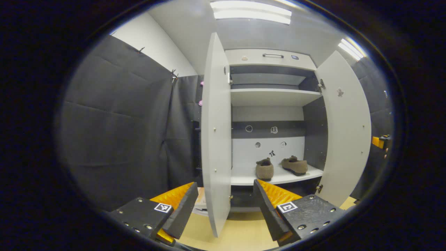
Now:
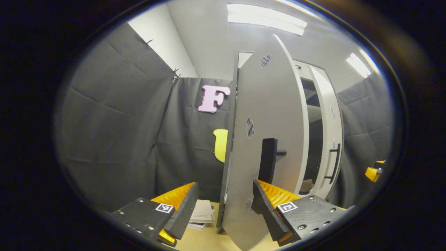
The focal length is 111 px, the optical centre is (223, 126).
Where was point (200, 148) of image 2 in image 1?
hidden
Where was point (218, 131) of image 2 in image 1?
hidden
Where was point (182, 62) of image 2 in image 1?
[178, 61]
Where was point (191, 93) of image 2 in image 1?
[191, 90]
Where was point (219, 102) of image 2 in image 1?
hidden
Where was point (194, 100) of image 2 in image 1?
[195, 96]
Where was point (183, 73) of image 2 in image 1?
[181, 72]
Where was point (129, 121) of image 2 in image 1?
[138, 123]
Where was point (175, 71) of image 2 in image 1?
[172, 71]
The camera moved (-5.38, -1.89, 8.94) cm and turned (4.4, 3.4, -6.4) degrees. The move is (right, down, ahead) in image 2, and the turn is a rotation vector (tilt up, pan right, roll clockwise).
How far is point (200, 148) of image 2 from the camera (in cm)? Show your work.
Same point in image 1: hidden, so can't triangulate
Estimated depth ≈ 102.0 cm
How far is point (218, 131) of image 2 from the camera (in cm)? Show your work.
Same point in image 1: hidden, so can't triangulate
Estimated depth ≈ 107.2 cm
